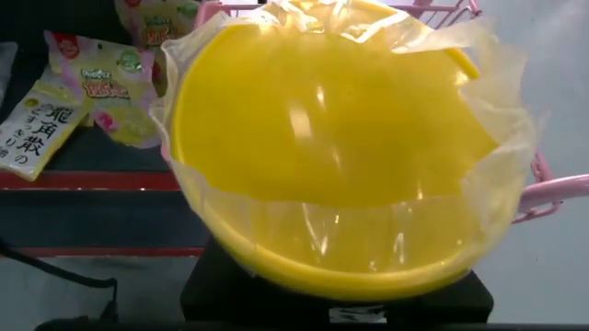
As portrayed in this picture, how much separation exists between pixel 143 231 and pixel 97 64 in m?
0.58

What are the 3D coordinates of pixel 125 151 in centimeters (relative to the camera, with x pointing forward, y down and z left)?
(59.3, -3.2, 32.5)

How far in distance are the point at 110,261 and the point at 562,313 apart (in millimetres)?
1513

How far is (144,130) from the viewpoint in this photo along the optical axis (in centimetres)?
55.7

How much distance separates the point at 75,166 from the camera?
57.1 centimetres

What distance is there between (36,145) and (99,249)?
1.477 feet

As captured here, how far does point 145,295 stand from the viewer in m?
0.93

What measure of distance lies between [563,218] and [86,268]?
173.2 cm

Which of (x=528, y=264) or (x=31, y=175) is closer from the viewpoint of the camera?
(x=31, y=175)

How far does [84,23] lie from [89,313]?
2.672 ft

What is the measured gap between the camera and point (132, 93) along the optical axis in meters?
0.49

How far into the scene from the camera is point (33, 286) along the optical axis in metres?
0.92

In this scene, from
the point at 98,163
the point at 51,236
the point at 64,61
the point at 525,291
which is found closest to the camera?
the point at 64,61

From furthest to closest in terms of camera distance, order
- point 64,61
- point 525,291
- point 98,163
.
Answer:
point 525,291, point 98,163, point 64,61

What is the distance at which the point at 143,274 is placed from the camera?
0.95 meters

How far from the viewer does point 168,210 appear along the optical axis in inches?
37.02

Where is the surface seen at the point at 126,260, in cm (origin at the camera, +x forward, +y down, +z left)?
(95.9, 29.4, 52.2)

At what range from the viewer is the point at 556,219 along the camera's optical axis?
1194mm

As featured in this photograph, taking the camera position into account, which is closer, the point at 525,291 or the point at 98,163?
the point at 98,163

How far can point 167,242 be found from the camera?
90.5 centimetres

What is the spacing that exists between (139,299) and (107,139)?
56.7 centimetres

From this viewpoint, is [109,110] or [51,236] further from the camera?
[51,236]

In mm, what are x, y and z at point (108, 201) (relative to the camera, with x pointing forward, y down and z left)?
(934, 106, 565)
